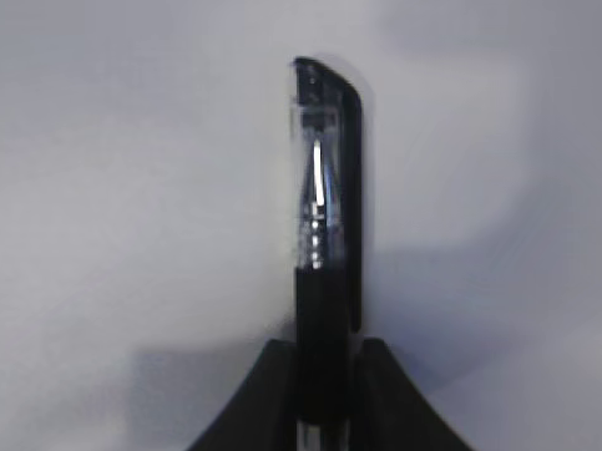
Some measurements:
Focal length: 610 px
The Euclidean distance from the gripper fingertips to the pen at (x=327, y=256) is 2.3 cm.
